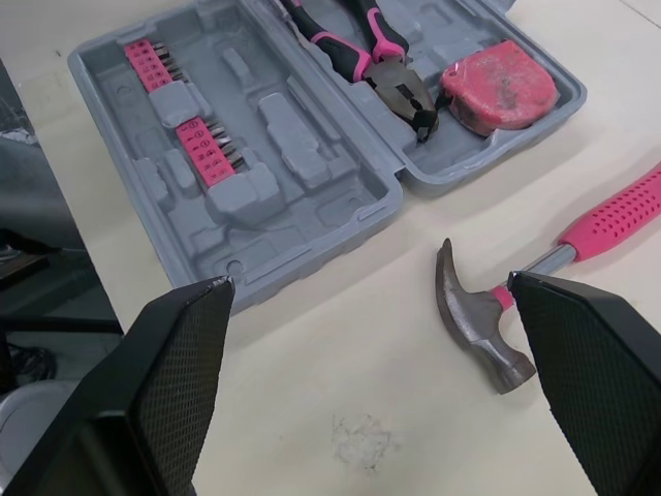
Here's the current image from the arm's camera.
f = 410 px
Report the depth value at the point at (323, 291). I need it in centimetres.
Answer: 21 centimetres.
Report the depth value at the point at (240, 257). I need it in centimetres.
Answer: 21 centimetres.
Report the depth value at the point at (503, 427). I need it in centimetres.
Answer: 18 centimetres.
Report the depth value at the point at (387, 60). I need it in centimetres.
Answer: 24 centimetres.
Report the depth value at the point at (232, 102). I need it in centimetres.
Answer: 25 centimetres.
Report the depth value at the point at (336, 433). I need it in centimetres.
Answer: 18 centimetres.
